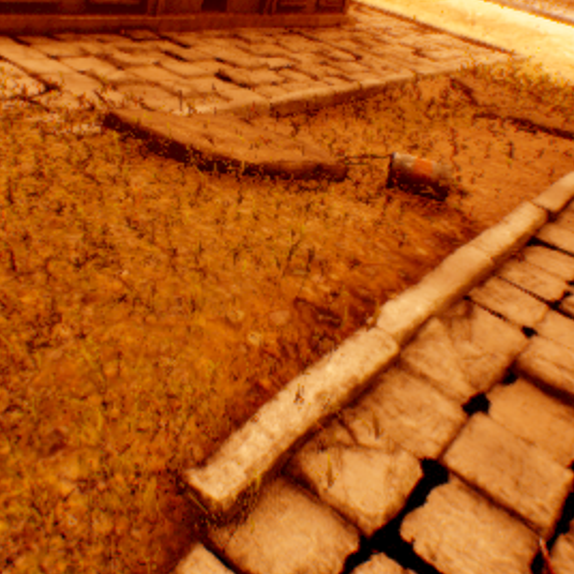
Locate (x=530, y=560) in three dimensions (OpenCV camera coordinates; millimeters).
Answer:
(1499, 1643, 4710)

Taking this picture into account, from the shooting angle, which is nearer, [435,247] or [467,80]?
[435,247]

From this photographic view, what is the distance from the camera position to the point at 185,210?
6.60 meters

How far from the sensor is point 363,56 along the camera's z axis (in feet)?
64.2

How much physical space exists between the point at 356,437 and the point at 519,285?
3730mm

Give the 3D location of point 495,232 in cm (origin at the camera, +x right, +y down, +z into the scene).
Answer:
(256, -75, 863)

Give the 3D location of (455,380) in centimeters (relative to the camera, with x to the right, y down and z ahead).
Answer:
(138, 71, 600)

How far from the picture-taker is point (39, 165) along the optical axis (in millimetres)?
6989

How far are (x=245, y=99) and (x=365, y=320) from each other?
7.82 m

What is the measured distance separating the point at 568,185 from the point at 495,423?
22.1 feet

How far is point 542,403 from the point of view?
20.2 ft

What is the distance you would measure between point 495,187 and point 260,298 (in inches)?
280

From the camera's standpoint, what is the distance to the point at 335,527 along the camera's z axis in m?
4.50

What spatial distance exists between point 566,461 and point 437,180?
5.05 meters

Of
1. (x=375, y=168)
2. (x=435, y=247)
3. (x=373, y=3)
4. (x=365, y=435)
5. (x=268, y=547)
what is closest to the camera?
(x=268, y=547)

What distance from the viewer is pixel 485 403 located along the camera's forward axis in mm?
5881

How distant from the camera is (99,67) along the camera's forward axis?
1270 cm

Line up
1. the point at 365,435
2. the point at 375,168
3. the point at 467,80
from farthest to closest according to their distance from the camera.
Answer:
1. the point at 467,80
2. the point at 375,168
3. the point at 365,435

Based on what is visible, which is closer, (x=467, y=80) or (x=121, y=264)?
(x=121, y=264)

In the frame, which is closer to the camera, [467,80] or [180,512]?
[180,512]

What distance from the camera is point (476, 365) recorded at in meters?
6.22

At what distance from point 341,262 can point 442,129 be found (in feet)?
29.3

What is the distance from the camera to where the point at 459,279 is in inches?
287
